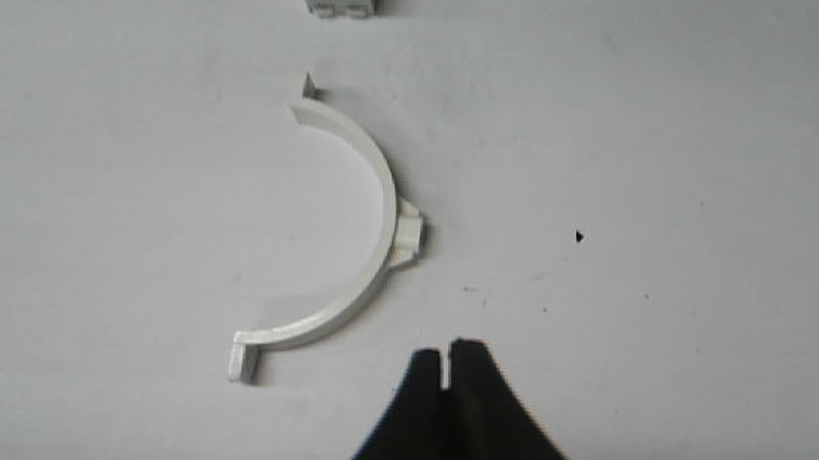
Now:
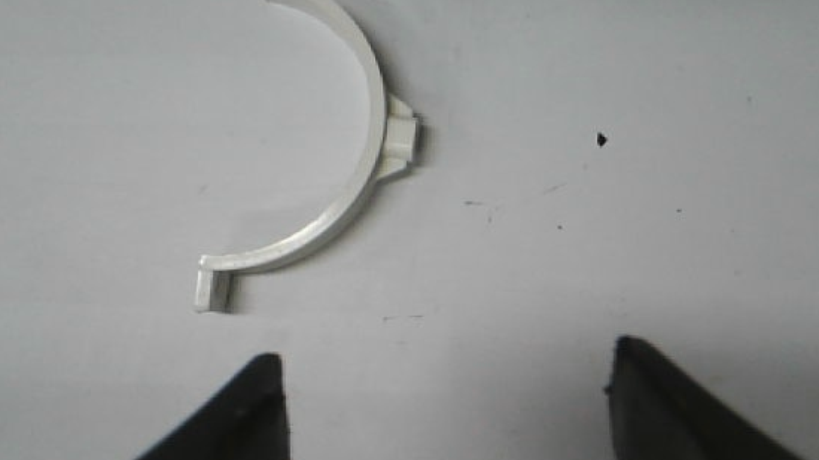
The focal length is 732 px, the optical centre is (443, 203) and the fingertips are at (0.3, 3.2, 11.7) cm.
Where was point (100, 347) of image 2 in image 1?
[140, 416]
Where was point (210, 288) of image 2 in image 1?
[242, 359]
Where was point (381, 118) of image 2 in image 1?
[393, 217]
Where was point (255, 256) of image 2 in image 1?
[282, 332]
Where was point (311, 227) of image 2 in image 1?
[332, 307]
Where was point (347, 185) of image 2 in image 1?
[362, 272]
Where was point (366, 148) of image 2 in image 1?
[379, 241]
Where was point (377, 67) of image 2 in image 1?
[390, 176]
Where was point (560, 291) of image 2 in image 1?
[546, 366]
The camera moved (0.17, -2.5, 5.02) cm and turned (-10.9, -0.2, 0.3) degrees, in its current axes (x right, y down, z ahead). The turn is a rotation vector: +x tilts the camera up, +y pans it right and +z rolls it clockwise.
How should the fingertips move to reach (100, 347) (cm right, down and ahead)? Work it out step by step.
Match in image 1: (140, 416)
Lens distortion: small
With the camera's turn undone = (140, 416) rotated by (10.9, 0.2, -0.3) degrees = (155, 273)
Shift in y = 273 − 347 = -74 px
Pixels from centre = 273 − 203 = 70 px
Depth = (focal length × move down − pixels from centre × move ahead) / shift = (732 × (-2.5) − 70 × 5.02) / (-74) = (-1830 − 351.4) / (-74) = -2181.4 / (-74) = 29.5 cm
Right of the camera = (x − centre x) × depth / focal length = (100 − 443) × 29.5 / 732 = -13.8 cm
Down from the camera = (y − centre y) × depth / focal length = (347 − 203) × 29.5 / 732 = 5.8 cm
Offset = (right, down, depth) − fingertips = (-13.8, 5.8, 29.5) − (0.3, 3.2, 11.7) = (-14.1, 2.6, 17.8) cm
Between the fingers? no
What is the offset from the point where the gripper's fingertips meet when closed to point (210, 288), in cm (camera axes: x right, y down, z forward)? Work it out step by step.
Match in image 1: (242, 359)
Lens distortion: small
With the camera's turn undone = (242, 359) rotated by (10.9, 0.2, -0.3) degrees = (250, 218)
Shift in y = 218 − 288 = -70 px
Pixels from centre = 218 − 203 = 15 px
Depth = (focal length × move down − pixels from centre × move ahead) / shift = (732 × (-2.5) − 15 × 5.02) / (-70) = (-1830 − 75.3) / (-70) = -1905.3 / (-70) = 27.2 cm
Right of the camera = (x − centre x) × depth / focal length = (210 − 443) × 27.2 / 732 = -8.7 cm
Down from the camera = (y − centre y) × depth / focal length = (288 − 203) × 27.2 / 732 = 3.2 cm
Offset = (right, down, depth) − fingertips = (-8.7, 3.2, 27.2) − (0.3, 3.2, 11.7) = (-9.0, 0.0, 15.5) cm
Between the fingers? no
